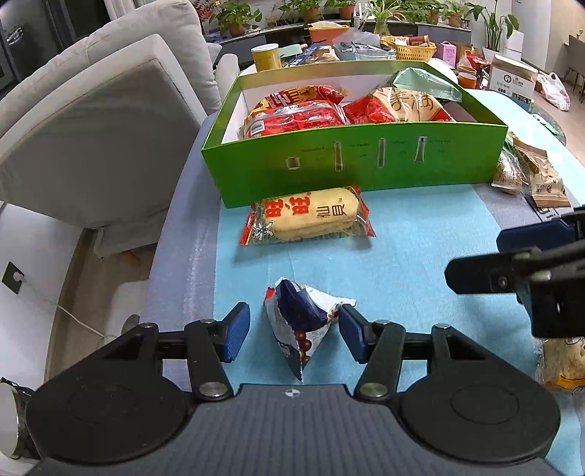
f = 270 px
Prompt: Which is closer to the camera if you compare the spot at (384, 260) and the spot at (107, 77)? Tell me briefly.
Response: The spot at (384, 260) is closer to the camera.

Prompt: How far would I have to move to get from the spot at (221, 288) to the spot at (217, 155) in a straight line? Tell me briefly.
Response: Roughly 10.6 cm in a straight line.

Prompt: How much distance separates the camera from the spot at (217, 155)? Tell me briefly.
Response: It's about 20.8 cm away.

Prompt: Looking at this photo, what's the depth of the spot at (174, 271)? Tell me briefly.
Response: 21.9 cm or so.

